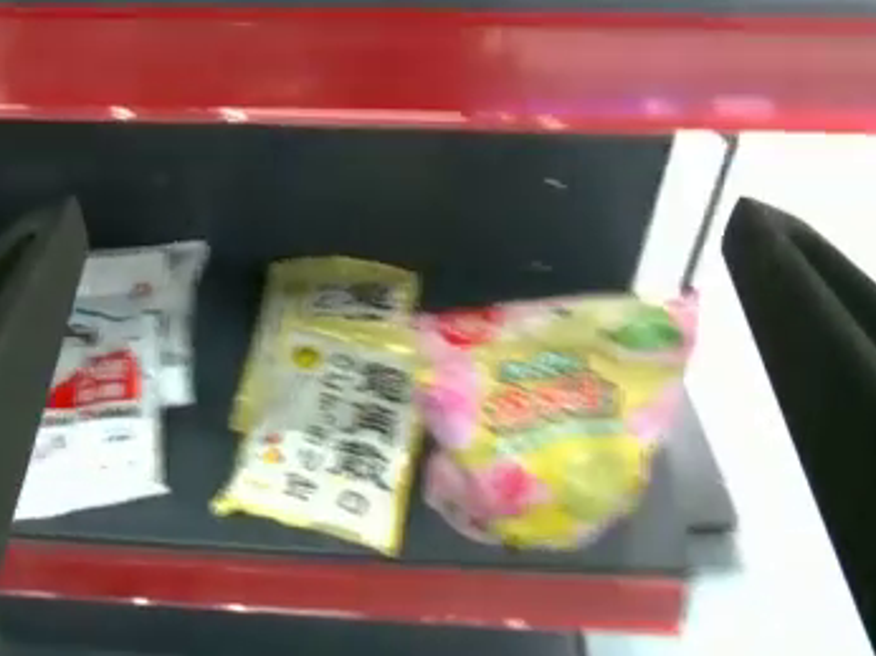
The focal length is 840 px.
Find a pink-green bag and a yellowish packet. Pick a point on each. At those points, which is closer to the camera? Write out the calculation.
Pink-green bag: pixel (558, 421), depth ~ 52.6 cm
Yellowish packet: pixel (340, 409), depth ~ 64.8 cm
Depths: 52.6 < 64.8
Closer: pink-green bag
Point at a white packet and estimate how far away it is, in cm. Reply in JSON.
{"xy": [112, 371], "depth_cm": 65.5}
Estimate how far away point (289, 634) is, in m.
0.930
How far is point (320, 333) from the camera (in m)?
0.697
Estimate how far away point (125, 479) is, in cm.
62.0
